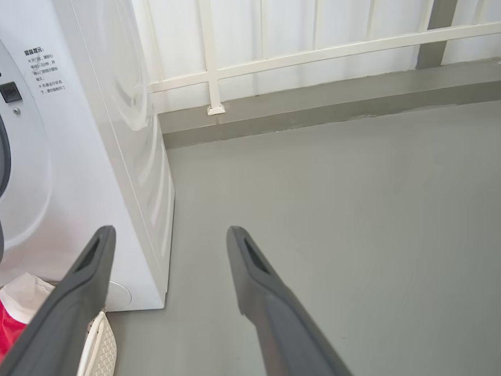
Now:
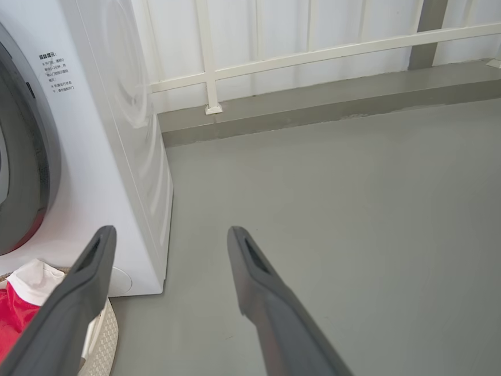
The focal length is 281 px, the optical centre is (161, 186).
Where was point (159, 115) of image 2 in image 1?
[160, 116]
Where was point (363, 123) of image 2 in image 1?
[371, 124]
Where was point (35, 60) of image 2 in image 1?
[20, 56]
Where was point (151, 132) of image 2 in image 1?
[152, 134]
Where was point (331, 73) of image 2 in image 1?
[336, 72]
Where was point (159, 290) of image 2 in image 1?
[161, 305]
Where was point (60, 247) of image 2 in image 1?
[53, 258]
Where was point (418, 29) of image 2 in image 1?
[428, 27]
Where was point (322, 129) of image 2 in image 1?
[329, 130]
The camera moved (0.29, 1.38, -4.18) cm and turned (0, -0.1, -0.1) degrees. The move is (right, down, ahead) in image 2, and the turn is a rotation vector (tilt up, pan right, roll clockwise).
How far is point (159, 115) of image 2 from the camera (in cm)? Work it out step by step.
In image 1: (160, 116)
Lens distortion: small
Corrected for the turn = (160, 116) rotated by (0, 0.1, 0.1) degrees = (161, 116)
Parallax in x = 161 − 159 = 2 px, too small to triangulate
Depth by eye ≈ 135.9 cm
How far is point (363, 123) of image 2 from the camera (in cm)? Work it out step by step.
In image 1: (371, 124)
Lens distortion: small
Corrected for the turn = (371, 124) rotated by (0, 0.1, 0.1) degrees = (372, 124)
Parallax in x = 372 − 363 = 9 px, too small to triangulate
Depth by eye ≈ 104.8 cm
